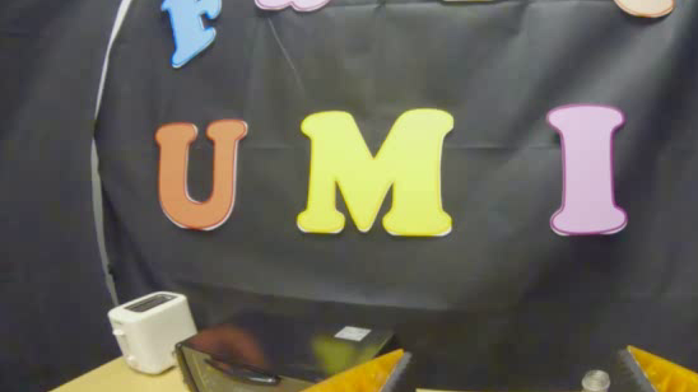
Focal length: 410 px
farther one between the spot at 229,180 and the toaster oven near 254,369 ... the spot at 229,180
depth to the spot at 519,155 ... 78.0cm
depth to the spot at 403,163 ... 87.3cm
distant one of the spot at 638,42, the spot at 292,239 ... the spot at 292,239
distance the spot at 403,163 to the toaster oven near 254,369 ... 55.9cm
